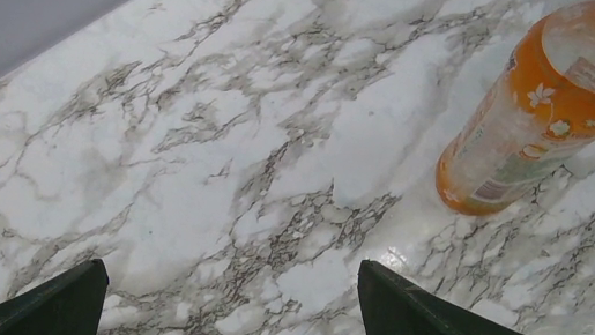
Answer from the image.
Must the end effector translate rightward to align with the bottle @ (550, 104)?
Yes
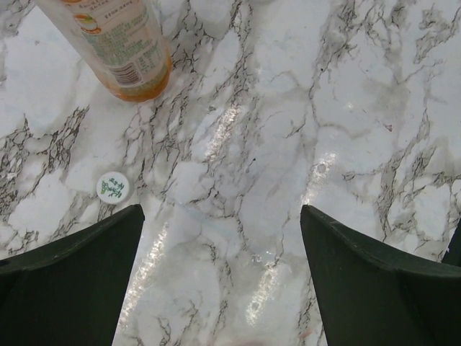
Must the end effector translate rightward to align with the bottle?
No
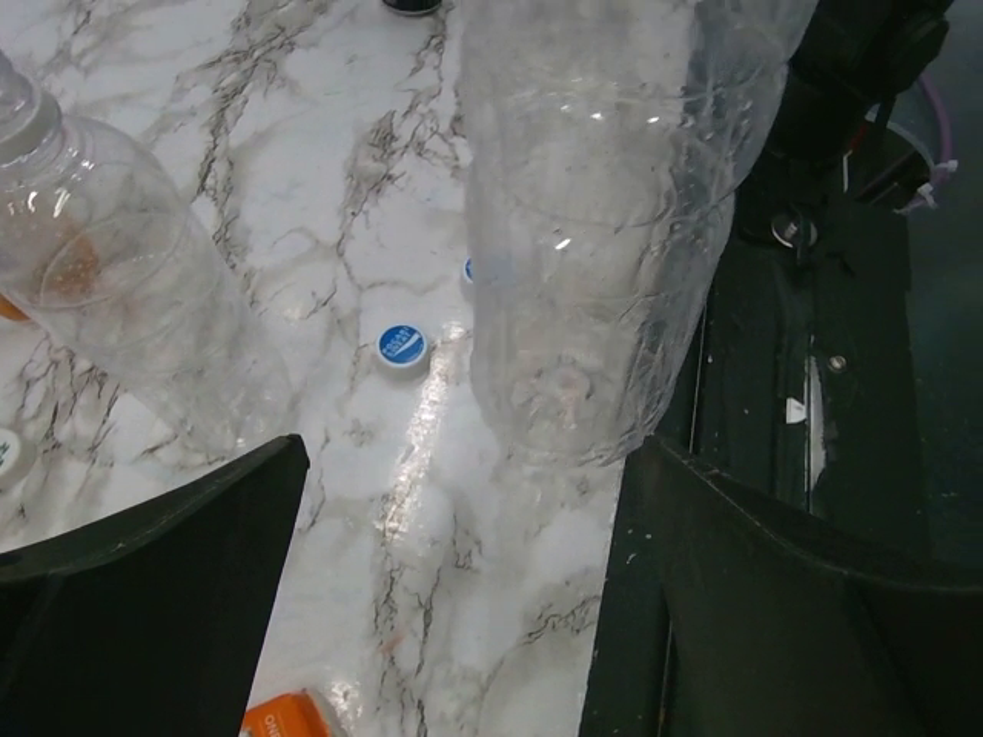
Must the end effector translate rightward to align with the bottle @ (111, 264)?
No
